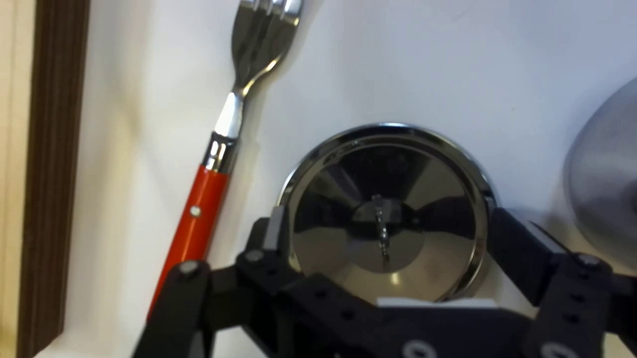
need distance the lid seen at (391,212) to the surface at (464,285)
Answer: Around 48 mm.
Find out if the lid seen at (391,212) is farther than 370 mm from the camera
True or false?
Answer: false
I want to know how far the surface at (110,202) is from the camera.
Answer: 175 mm from the camera.
